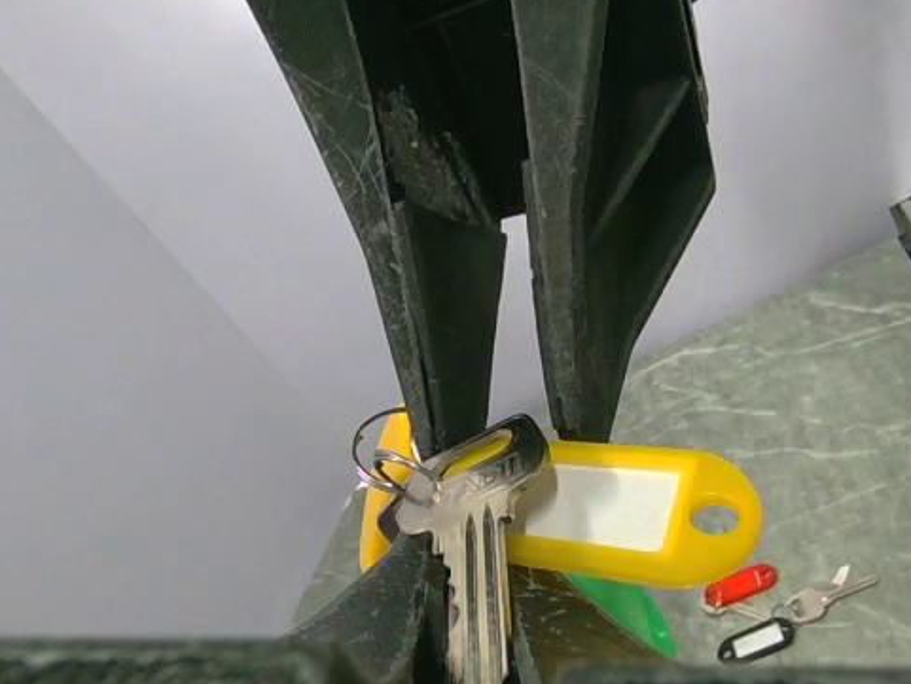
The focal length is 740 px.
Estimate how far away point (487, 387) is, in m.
0.15
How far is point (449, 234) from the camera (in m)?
0.14
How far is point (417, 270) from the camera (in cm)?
12.7
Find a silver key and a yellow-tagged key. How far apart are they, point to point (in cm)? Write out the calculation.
Silver key: pixel (466, 510), depth ≈ 10.8 cm
Yellow-tagged key: pixel (608, 510), depth ≈ 10.3 cm
Offset in the image plane ≈ 2.0 cm
Depth offset = 10.8 - 10.3 = 0.5 cm
Total distance = √(offset in the image plane² + depth offset²) = √(2.0² + 0.5²) = 2.1 cm
